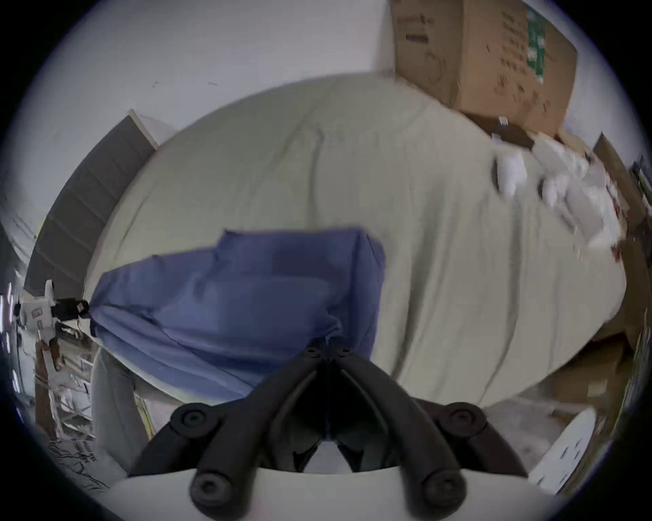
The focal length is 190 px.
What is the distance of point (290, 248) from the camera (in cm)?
20.7

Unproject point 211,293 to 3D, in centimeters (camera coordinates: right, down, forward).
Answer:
(-13.8, 3.9, 20.6)

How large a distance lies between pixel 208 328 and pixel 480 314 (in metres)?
0.291

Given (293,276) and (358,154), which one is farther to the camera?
(358,154)

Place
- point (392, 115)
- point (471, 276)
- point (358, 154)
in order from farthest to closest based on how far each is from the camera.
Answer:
point (392, 115) → point (358, 154) → point (471, 276)

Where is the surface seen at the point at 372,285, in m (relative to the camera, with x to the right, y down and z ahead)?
(0.042, 0.022, 0.170)

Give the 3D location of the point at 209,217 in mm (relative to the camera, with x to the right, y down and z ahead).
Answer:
(-190, -71, 272)

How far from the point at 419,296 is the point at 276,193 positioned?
225mm

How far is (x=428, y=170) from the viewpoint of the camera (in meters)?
0.237

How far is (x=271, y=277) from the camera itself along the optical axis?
19.6 cm

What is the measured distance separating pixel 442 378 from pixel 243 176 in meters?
0.393

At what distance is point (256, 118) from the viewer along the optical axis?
0.445 m

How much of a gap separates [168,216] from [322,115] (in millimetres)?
409

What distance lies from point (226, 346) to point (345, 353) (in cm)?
14.9

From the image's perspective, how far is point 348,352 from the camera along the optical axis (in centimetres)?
8.7

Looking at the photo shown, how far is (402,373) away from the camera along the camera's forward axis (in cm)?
14.0

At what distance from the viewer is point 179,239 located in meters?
0.267

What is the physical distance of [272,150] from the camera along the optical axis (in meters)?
0.323

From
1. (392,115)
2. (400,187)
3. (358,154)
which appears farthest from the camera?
(392,115)

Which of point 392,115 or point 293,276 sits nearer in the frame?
point 293,276

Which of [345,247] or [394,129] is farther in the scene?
[394,129]

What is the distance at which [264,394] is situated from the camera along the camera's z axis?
5.6 cm

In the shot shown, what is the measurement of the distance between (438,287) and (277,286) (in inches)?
6.30
